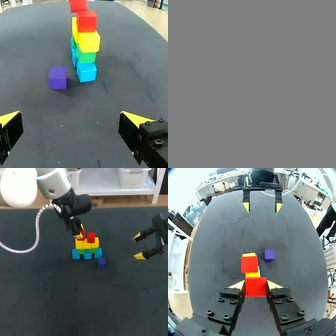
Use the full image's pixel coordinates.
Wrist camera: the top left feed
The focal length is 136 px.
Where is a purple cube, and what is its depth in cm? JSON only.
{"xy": [57, 77], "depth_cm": 22.5}
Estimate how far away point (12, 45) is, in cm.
35.7
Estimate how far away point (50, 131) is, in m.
0.18
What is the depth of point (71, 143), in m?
0.17
